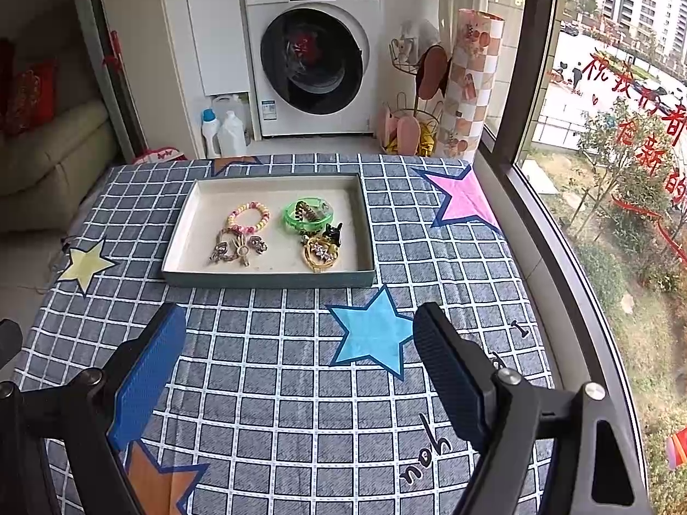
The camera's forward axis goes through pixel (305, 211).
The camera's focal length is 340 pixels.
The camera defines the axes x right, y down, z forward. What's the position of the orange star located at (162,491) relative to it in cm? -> (-14.8, 29.9, 25.6)
